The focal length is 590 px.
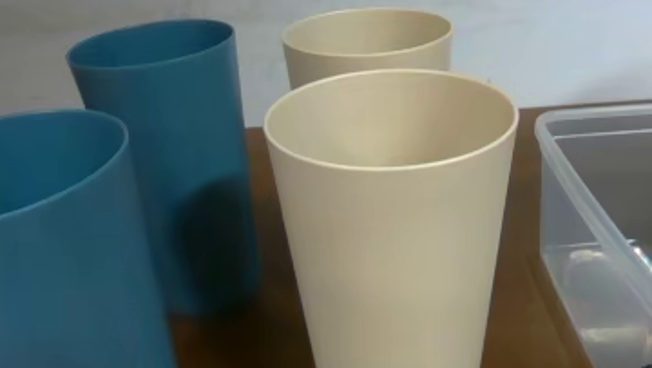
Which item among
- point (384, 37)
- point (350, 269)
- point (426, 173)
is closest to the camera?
point (426, 173)

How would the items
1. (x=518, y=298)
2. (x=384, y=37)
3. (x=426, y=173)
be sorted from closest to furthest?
(x=426, y=173) < (x=384, y=37) < (x=518, y=298)

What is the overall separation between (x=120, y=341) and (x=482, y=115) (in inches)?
6.22

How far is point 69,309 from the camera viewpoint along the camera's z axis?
0.19 metres

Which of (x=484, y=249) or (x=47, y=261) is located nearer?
(x=47, y=261)

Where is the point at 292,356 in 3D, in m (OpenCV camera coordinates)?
(-0.019, 0.100, 0.340)

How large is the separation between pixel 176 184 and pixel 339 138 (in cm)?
11.2

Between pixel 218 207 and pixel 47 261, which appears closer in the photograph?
pixel 47 261

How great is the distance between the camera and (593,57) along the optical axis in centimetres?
59.4

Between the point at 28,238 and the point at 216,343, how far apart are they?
7.87 inches

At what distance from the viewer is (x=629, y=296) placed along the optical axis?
24.6cm

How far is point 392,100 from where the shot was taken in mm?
253

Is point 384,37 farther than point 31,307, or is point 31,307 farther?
point 384,37

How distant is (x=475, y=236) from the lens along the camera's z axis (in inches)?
7.65

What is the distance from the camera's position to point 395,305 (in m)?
0.20

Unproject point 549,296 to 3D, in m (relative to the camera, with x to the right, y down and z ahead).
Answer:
(0.141, 0.071, 0.363)

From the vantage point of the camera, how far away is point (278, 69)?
60.7 centimetres

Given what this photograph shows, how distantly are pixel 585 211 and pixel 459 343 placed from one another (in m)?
0.10

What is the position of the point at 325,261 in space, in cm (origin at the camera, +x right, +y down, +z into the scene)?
(0.0, 2.7, 20.4)

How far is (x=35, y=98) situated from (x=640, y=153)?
1.873 feet

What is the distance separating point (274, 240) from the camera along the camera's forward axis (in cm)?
44.5

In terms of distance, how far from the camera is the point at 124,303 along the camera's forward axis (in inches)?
8.18

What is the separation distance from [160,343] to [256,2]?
1.356 feet
